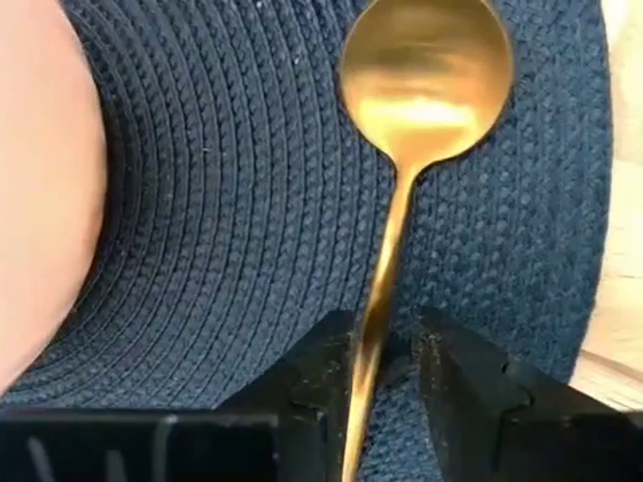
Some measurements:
Input: If the camera pans steadily, which direction, right or left, makes the gold spoon @ (427, 58) drop out of view soonest?
Output: left
Input: Rotate the picture 90 degrees clockwise: which edge, top or bottom, is the gold spoon @ (427, 58) now closer to?
Output: bottom
Input: Sweeping upward from the bottom border of the picture, would the slim gold stem @ (371, 336) be reached before the gold spoon @ (427, 58)?
Output: yes
